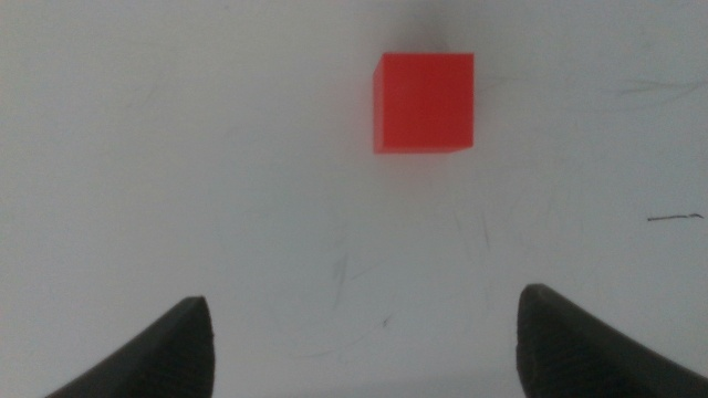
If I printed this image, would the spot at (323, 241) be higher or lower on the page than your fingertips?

In the image, the spot at (323, 241) appears higher than the fingertips.

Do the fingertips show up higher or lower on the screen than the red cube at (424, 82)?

The fingertips are lower in the photo.

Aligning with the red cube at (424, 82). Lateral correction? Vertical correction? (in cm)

3.2 centimeters right and 3.2 centimeters up, roughly.

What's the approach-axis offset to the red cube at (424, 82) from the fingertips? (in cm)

Looks like 16.1 centimeters.

